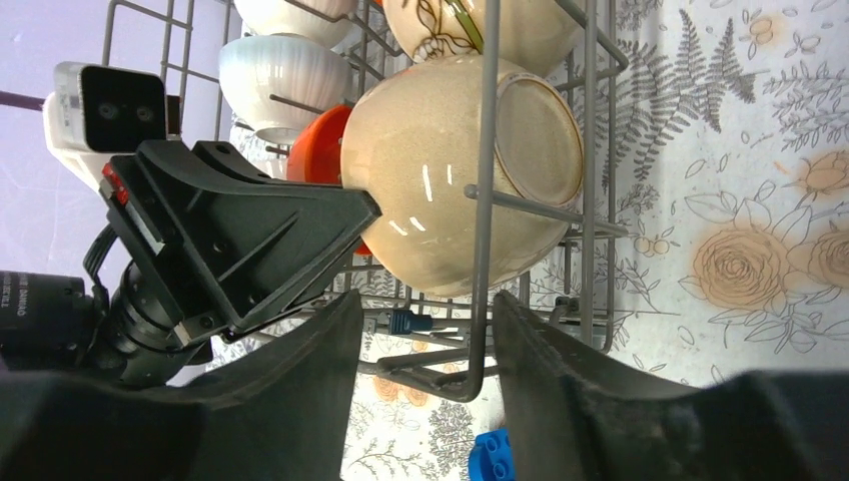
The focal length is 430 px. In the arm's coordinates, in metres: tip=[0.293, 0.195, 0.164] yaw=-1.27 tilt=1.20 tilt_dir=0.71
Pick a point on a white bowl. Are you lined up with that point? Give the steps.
White bowl: pixel (301, 22)
Going straight down, the gripper lands at: (619, 303)
Error right in the image ≈ -0.215 m
Error up in the image ≈ 0.247 m
Image right, in the arm's axes = (cos(yaw), sin(yaw)) = (cos(-1.27), sin(-1.27)) = (0.296, -0.955)
Image up, in the arm's axes = (-sin(yaw), cos(yaw)) = (0.955, 0.296)
Move = error right × image right + error up × image up = -0.215 × (0.296, -0.955) + 0.247 × (0.955, 0.296) = (0.172, 0.278) m
Goal = tip + move = (0.293, 0.195) + (0.172, 0.278) = (0.465, 0.473) m
Distance to move = √(0.172² + 0.278²) = 0.327 m
Lined up (within 0.02 m)? 0.327 ≥ 0.02, so no
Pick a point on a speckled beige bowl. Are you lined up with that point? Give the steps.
Speckled beige bowl: pixel (438, 25)
Going straight down, the gripper lands at: (619, 303)
Error right in the image ≈ -0.022 m
Error up in the image ≈ 0.130 m
Image right, in the arm's axes = (cos(yaw), sin(yaw)) = (cos(-1.27), sin(-1.27)) = (0.296, -0.955)
Image up, in the arm's axes = (-sin(yaw), cos(yaw)) = (0.955, 0.296)
Move = error right × image right + error up × image up = -0.022 × (0.296, -0.955) + 0.130 × (0.955, 0.296) = (0.118, 0.059) m
Goal = tip + move = (0.293, 0.195) + (0.118, 0.059) = (0.411, 0.254) m
Distance to move = √(0.118² + 0.059²) = 0.132 m
Lined up (within 0.02 m)? 0.132 ≥ 0.02, so no
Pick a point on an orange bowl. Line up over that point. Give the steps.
Orange bowl: pixel (316, 147)
Going straight down, the gripper lands at: (619, 303)
Error right in the image ≈ -0.140 m
Error up in the image ≈ 0.103 m
Image right, in the arm's axes = (cos(yaw), sin(yaw)) = (cos(-1.27), sin(-1.27)) = (0.296, -0.955)
Image up, in the arm's axes = (-sin(yaw), cos(yaw)) = (0.955, 0.296)
Move = error right × image right + error up × image up = -0.140 × (0.296, -0.955) + 0.103 × (0.955, 0.296) = (0.057, 0.164) m
Goal = tip + move = (0.293, 0.195) + (0.057, 0.164) = (0.350, 0.359) m
Distance to move = √(0.057² + 0.164²) = 0.174 m
Already lined up (within 0.02 m)? 0.174 ≥ 0.02, so no
